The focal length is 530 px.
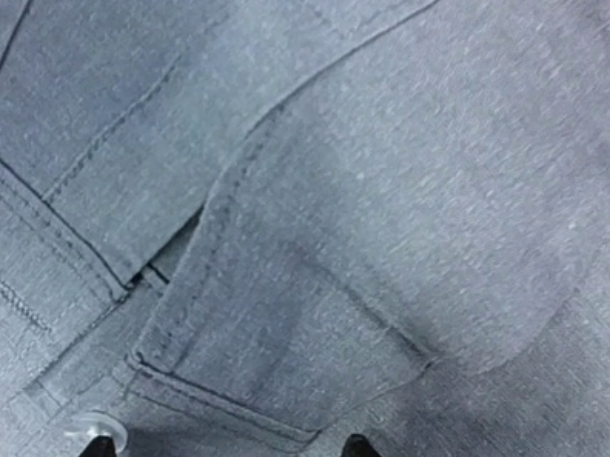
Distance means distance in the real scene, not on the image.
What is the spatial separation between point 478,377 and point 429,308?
1.9cm

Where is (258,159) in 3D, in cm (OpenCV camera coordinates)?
(-0.9, -1.3, 9.6)

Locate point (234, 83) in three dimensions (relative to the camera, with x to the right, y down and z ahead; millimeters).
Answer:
(-13, -27, 97)

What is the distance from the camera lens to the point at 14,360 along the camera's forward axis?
113 mm

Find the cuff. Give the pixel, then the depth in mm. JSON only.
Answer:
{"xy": [210, 442], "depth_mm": 107}

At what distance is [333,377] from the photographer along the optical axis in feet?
0.338

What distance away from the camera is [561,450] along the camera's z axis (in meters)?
0.100

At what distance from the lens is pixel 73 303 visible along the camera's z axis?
0.354 feet

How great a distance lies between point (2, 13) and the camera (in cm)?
9.6

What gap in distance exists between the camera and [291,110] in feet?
0.312

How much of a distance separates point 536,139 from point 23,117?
106 millimetres

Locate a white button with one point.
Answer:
[99,426]

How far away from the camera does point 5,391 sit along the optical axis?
0.383 feet

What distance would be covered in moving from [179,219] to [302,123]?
0.100ft

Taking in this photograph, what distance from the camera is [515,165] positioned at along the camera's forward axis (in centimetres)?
9.3

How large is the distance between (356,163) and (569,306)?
5.2cm
